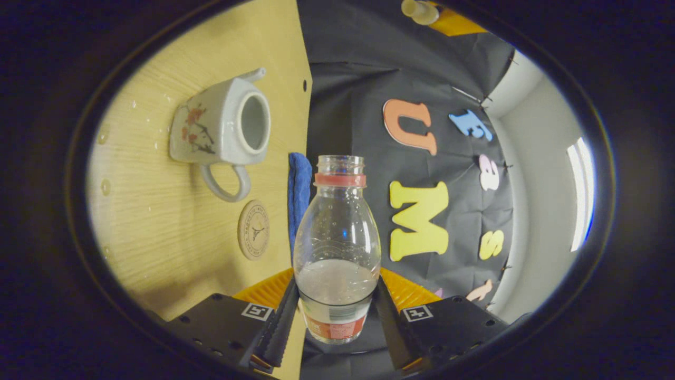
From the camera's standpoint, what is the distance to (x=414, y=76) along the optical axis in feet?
2.630

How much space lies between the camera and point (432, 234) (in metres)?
0.646

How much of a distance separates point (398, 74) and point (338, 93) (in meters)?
0.498

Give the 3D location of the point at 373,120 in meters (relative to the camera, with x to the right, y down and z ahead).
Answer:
(0.159, -0.386, 0.710)

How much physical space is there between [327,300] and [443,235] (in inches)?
29.52

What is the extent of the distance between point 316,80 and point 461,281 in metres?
1.461

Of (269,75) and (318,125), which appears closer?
(269,75)

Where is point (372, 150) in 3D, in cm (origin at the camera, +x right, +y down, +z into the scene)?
(13.8, -21.0, 68.9)

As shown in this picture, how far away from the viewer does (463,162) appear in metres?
0.746

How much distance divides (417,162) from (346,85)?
59.8 centimetres

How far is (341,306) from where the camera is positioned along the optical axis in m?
0.093

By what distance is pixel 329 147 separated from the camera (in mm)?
676

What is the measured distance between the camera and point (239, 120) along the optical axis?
0.074 meters

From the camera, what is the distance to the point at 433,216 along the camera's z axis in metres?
0.662

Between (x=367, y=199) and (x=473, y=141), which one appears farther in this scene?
(x=473, y=141)

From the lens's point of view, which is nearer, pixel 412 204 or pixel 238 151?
pixel 238 151

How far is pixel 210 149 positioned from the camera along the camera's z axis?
0.068m
